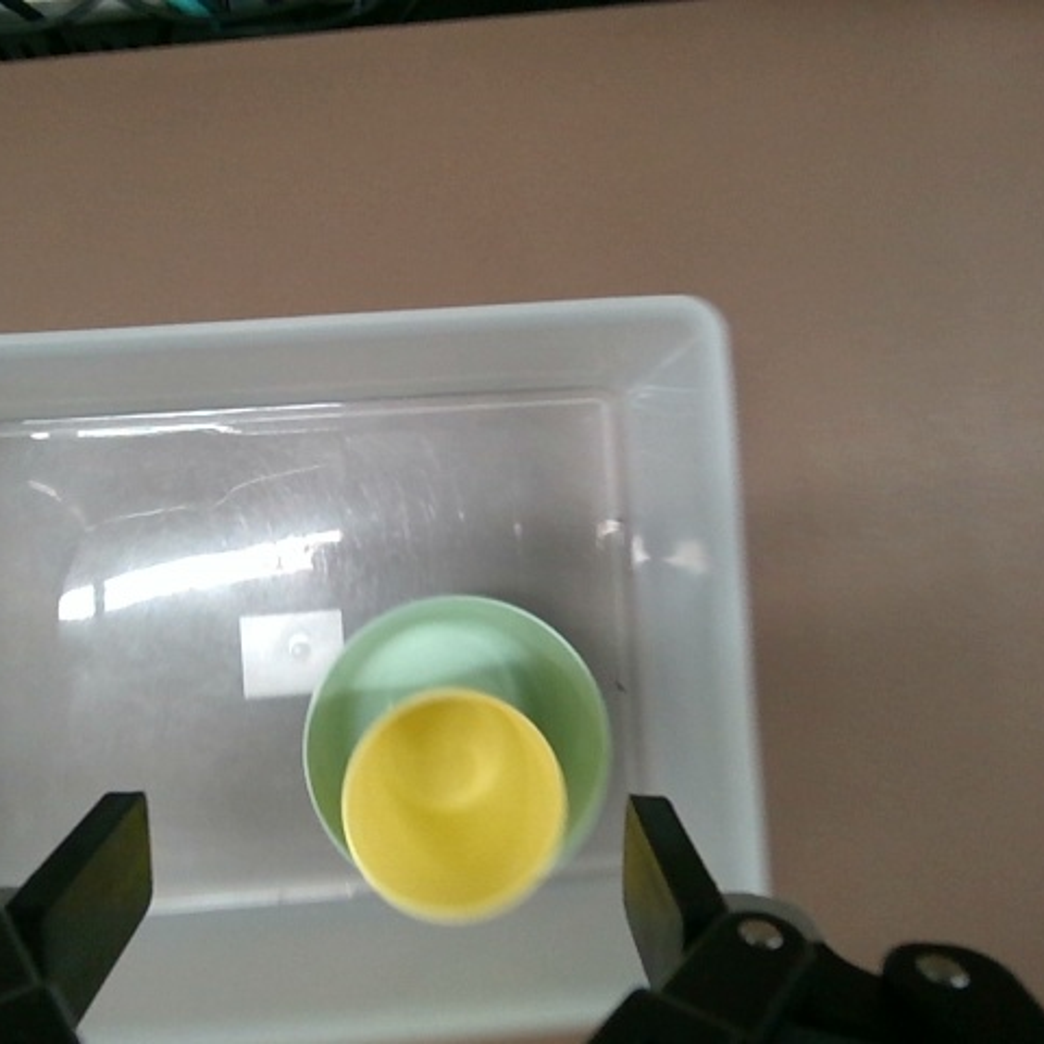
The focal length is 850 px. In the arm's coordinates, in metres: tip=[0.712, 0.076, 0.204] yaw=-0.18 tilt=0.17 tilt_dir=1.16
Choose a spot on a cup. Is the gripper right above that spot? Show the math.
Cup: pixel (460, 738)
Going straight down, the gripper lands at: (398, 726)
Gap right in the image ≈ 0.024 m
Gap up in the image ≈ -0.008 m
Image right, in the arm's axes = (cos(yaw), sin(yaw)) = (cos(-0.18), sin(-0.18)) = (0.984, -0.179)
Image up, in the arm's axes = (-sin(yaw), cos(yaw)) = (0.179, 0.984)
Move = gap right * image right + gap up * image up = 0.024 * (0.984, -0.179) + (-0.008) * (0.179, 0.984) = (0.022, -0.012) m
Target = tip + move = (0.712, 0.076) + (0.022, -0.012) = (0.734, 0.064) m
Length of the move = sqrt(0.022^2 + (-0.012)^2) = 0.025 m
Lined up (within 0.02 m)? 0.025 >= 0.02, so no
